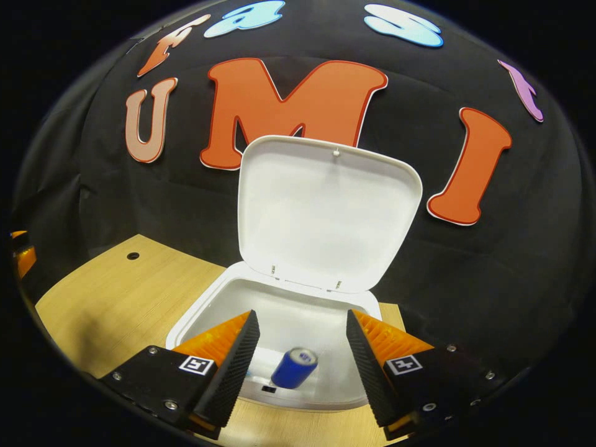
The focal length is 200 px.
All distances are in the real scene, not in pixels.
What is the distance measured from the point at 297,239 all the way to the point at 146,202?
0.589 m

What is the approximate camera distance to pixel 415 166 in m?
0.313

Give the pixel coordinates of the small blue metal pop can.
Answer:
[293,367]

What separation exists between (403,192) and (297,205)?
0.112m

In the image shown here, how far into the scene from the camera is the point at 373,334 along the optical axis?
10.0 cm

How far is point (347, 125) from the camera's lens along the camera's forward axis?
29.9 centimetres

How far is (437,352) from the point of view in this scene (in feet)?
0.185

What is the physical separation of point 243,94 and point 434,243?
546mm

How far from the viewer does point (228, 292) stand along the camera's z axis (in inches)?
9.24

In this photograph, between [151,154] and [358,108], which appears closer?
[358,108]

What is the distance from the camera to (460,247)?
0.365 metres

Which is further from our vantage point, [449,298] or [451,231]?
[449,298]

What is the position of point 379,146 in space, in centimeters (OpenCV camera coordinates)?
(14.4, -15.7, 31.2)

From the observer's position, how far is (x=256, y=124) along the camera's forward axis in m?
0.330

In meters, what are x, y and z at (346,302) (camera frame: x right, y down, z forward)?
(0.063, 0.117, 0.236)

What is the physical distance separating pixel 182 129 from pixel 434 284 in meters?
0.793

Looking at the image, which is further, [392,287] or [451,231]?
[392,287]

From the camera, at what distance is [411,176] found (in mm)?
164
